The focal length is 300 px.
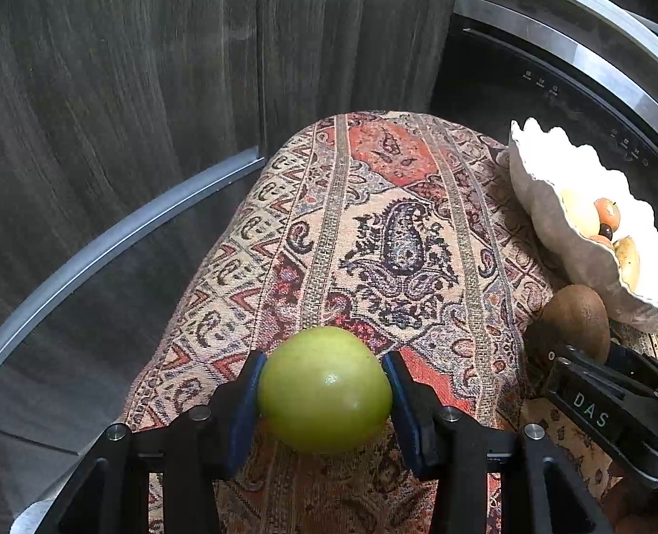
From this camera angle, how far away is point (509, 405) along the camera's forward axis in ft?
0.45

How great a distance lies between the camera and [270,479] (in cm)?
10.7

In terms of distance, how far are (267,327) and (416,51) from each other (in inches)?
23.52

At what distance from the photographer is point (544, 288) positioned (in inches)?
7.62

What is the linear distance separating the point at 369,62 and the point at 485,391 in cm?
48.8

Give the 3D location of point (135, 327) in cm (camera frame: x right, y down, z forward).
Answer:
(-28.2, 8.5, 35.9)

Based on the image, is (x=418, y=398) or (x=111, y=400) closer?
(x=418, y=398)

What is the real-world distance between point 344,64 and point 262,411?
45.4 centimetres

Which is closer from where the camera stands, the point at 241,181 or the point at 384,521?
the point at 384,521

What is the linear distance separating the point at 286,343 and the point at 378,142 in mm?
264

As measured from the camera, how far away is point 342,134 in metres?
0.30

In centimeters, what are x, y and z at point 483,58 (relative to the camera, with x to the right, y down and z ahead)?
(29.0, -39.8, 39.8)

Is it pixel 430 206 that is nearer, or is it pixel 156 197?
pixel 430 206

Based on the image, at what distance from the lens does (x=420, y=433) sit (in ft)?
0.22

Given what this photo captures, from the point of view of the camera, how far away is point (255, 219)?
0.21 metres

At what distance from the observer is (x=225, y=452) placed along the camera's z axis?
0.06 metres

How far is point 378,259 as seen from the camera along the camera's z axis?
0.19 m

